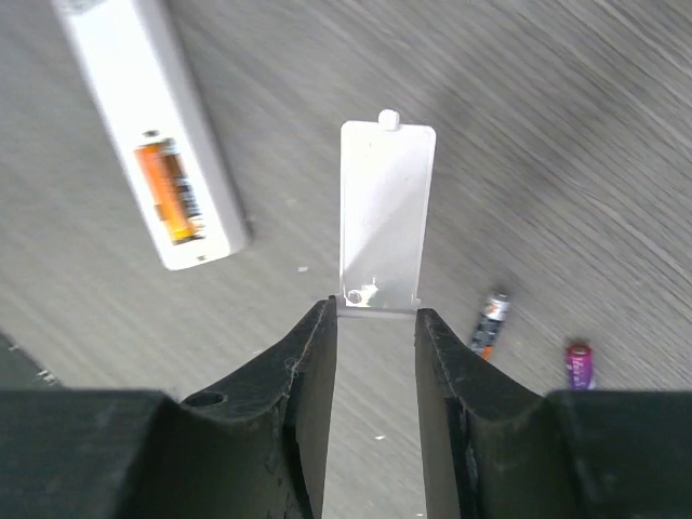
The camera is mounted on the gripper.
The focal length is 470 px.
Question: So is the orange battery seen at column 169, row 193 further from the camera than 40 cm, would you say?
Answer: nope

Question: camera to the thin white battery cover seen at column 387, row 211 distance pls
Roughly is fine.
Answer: 13 cm

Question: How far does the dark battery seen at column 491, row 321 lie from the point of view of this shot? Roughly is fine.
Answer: 19 cm

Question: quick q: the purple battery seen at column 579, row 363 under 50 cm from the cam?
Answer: yep

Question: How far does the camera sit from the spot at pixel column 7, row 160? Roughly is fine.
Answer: 27 cm

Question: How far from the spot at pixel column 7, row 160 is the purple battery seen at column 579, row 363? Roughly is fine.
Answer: 31 cm

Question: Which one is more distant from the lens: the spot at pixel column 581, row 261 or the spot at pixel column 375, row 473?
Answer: the spot at pixel column 375, row 473

